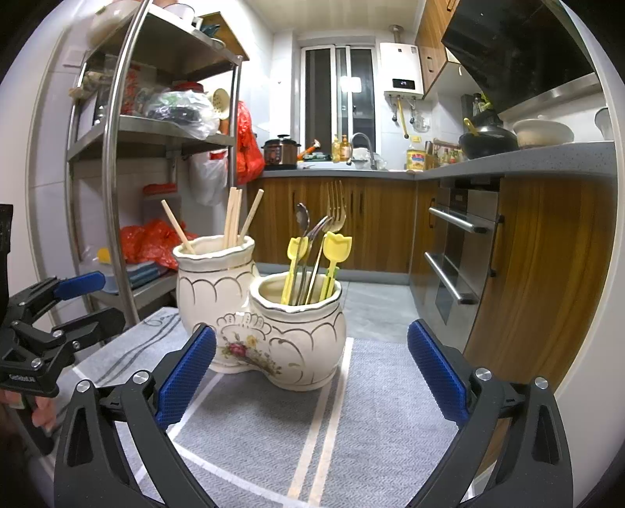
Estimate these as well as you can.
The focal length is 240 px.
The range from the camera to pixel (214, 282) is 7.6 in.
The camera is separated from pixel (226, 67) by 28.9 in.
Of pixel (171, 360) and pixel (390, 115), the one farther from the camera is pixel (390, 115).
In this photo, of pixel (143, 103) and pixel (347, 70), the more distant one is pixel (347, 70).
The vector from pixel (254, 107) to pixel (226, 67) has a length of 41.3 in.
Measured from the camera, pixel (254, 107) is 66.1 in away.
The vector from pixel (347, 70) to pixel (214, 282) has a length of 101.4 in.
